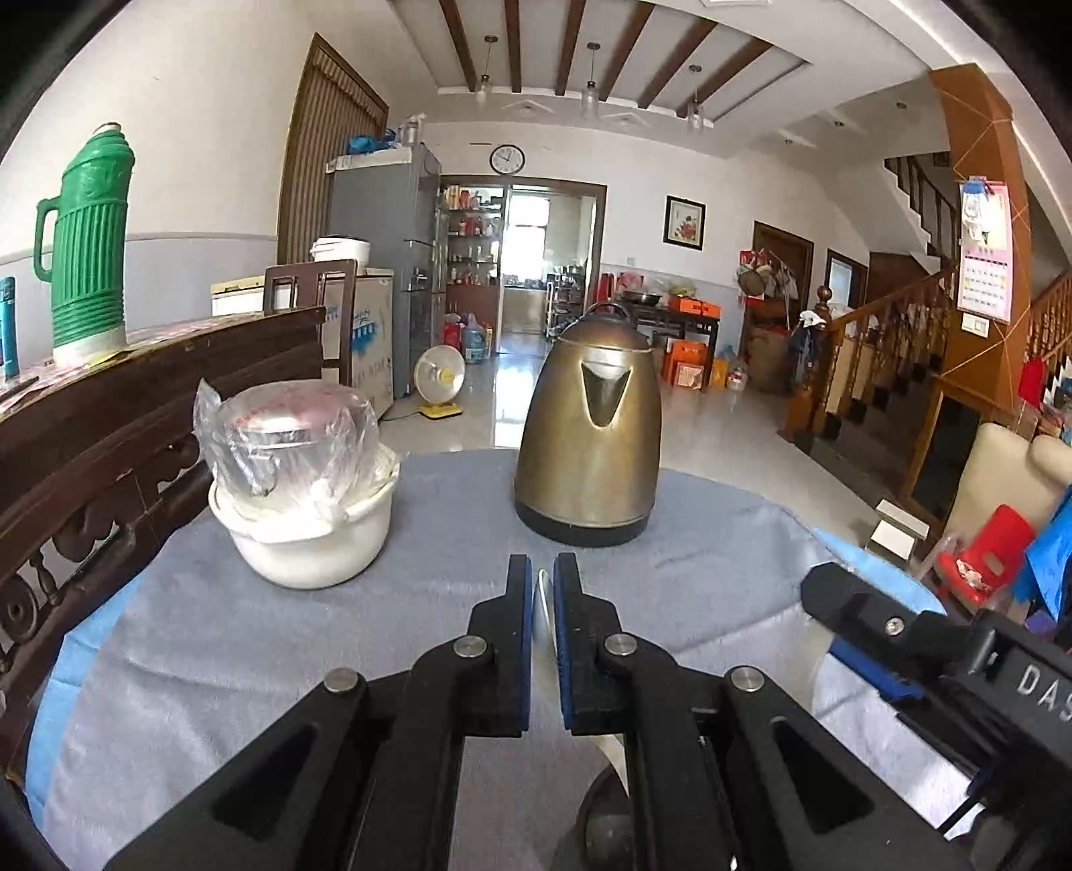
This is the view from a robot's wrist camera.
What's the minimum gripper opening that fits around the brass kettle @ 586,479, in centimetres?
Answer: 13.4
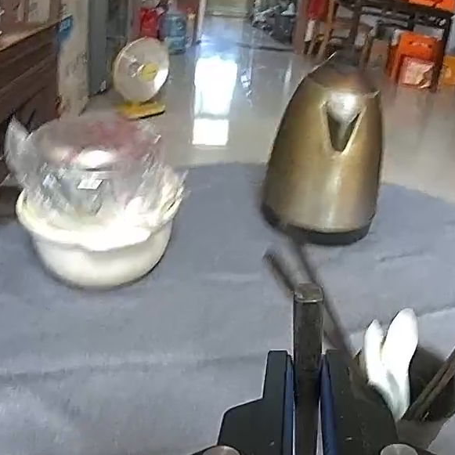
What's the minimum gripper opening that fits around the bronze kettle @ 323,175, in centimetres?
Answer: 13.5
